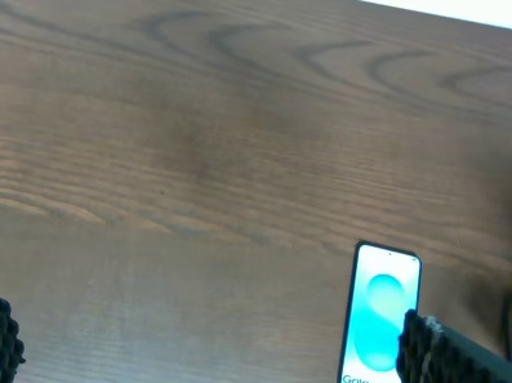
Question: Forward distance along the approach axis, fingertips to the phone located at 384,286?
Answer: Approximately 0.294 meters.

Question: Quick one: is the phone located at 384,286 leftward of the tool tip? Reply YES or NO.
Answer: NO.

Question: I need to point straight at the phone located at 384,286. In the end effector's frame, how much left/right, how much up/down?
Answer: Right: 0.189 meters, then down: 0.223 meters.

